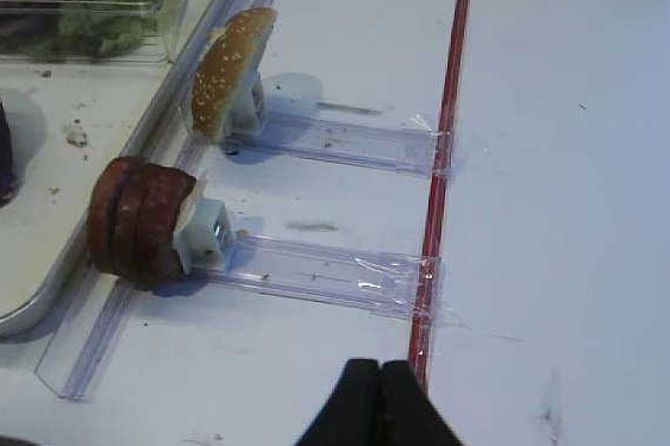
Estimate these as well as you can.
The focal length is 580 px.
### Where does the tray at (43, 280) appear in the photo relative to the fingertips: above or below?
Above

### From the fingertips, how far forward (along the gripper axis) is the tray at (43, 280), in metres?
Roughly 0.171 m

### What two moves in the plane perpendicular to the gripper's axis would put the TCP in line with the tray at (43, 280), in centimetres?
16.9 cm left / 5.2 cm down

